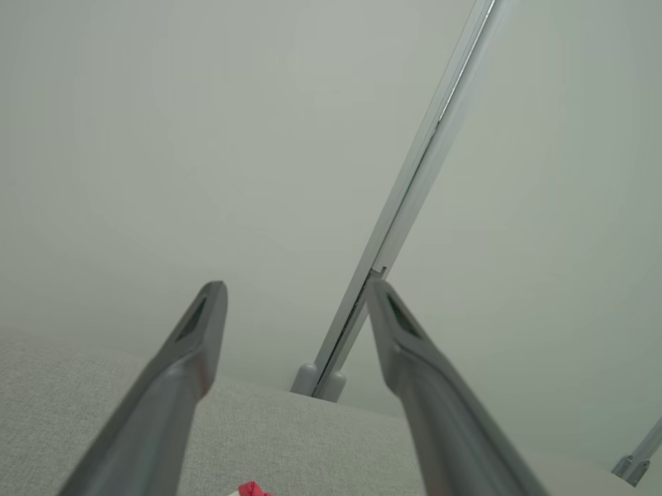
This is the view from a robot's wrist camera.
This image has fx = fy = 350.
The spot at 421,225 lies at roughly 28.4 inches from the camera.
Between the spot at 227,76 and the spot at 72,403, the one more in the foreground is the spot at 72,403.
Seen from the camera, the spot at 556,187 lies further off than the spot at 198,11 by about 8.3 inches.
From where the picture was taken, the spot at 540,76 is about 27.1 inches away.
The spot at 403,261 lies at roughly 29.0 inches from the camera.
